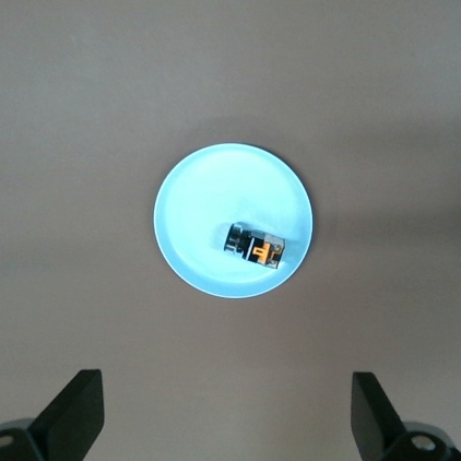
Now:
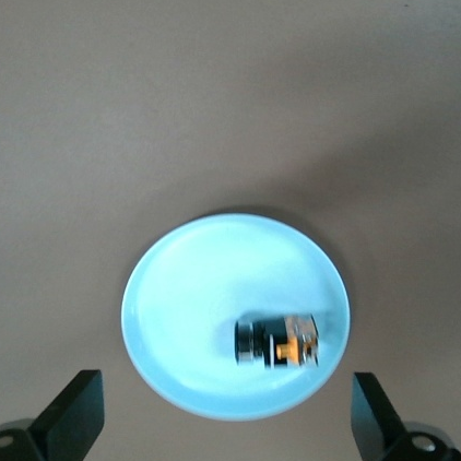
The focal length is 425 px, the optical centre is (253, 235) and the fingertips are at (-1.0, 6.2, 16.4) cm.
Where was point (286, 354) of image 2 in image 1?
[259, 253]
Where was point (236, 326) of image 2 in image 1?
[231, 226]
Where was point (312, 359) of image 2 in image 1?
[275, 263]
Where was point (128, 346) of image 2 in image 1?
[155, 223]
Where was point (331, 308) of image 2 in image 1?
[298, 237]
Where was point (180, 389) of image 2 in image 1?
[179, 262]
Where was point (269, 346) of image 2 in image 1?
[249, 244]
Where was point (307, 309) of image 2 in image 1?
[282, 233]
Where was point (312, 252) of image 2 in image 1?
[297, 189]
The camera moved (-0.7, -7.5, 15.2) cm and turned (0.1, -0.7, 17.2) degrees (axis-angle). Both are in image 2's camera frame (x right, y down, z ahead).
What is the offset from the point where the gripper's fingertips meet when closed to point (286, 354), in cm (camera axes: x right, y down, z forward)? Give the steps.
In image 1: (259, 253)
Lens distortion: small
With the camera's turn undone = (259, 253) rotated by (-0.1, 0.7, -17.2) degrees = (269, 250)
Shift in y = 250 - 354 = -104 px
Pixels from centre = 250 - 235 = 15 px
Depth = (focal length · move down - pixels from centre · move ahead) / shift = (425 · (-7.5) - 15 · 15.2) / (-104) = (-3187.5 - 228) / (-104) = -3415.5 / (-104) = 32.8 cm
Right of the camera = (x - centre x) · depth / focal length = (286 - 253) · 32.8 / 425 = 2.5 cm
Down from the camera = (y - centre y) · depth / focal length = (354 - 235) · 32.8 / 425 = 9.2 cm
From the fingertips = (right, down, depth) - fingertips = (2.5, 9.2, 32.8) - (-1.0, 6.2, 16.4) = (3.5, 3.0, 16.4) cm
Is that point where the fingertips would close? no
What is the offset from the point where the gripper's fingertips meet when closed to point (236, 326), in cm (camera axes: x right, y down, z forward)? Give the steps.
In image 1: (231, 226)
Lens distortion: small
With the camera's turn undone = (231, 226) rotated by (-0.1, 0.7, -17.2) degrees = (235, 233)
Shift in y = 233 - 326 = -93 px
Pixels from centre = 233 - 235 = -2 px
Depth = (focal length · move down - pixels from centre · move ahead) / shift = (425 · (-7.5) - (-2) · 15.2) / (-93) = (-3187.5 - (-30.4)) / (-93) = -3157.1 / (-93) = 33.9 cm
Right of the camera = (x - centre x) · depth / focal length = (236 - 253) · 33.9 / 425 = -1.4 cm
Down from the camera = (y - centre y) · depth / focal length = (326 - 235) · 33.9 / 425 = 7.3 cm
From the fingertips = (right, down, depth) - fingertips = (-1.4, 7.3, 33.9) - (-1.0, 6.2, 16.4) = (-0.4, 1.1, 17.5) cm
Is that point where the fingertips would close? no
